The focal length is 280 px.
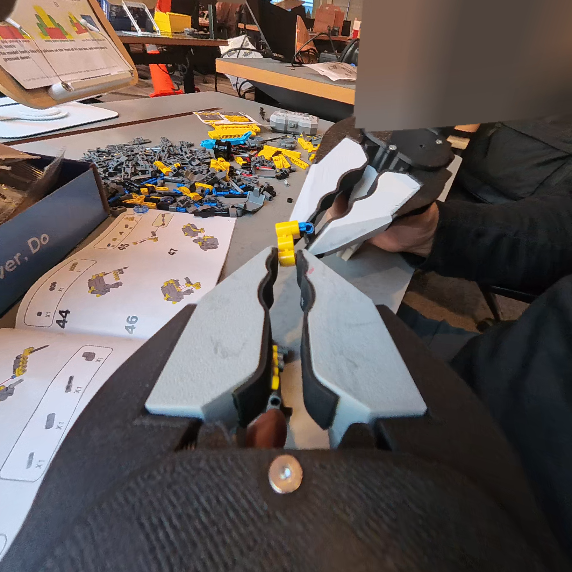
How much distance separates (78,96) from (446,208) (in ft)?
1.814

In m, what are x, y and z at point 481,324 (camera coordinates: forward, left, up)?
(1.150, -0.801, -0.154)

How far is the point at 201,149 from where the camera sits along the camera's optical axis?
0.474m

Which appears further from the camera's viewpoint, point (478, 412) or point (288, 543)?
point (478, 412)

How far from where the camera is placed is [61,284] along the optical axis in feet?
0.688

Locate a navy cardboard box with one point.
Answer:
(25,232)

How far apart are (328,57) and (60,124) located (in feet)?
3.041

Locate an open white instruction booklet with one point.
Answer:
(141,268)

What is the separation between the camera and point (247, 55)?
4.223 feet

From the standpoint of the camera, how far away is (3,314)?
20.5cm

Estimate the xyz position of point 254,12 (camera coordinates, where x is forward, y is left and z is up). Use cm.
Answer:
(86.4, 10.0, 86.7)

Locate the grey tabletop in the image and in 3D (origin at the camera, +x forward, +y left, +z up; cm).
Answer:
(258, 217), at (34.3, 3.4, 8.4)

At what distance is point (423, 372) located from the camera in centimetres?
7.3

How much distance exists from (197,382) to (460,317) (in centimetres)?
137.8

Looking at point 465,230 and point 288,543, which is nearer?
point 288,543

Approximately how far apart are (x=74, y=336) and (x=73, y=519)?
17.3cm

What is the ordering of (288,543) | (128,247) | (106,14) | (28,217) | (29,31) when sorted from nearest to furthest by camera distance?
1. (288,543)
2. (28,217)
3. (128,247)
4. (29,31)
5. (106,14)

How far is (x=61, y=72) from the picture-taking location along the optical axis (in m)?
0.413

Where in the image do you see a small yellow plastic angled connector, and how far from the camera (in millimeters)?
[285, 241], 145 millimeters

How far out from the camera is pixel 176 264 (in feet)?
0.834

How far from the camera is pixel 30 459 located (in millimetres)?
137
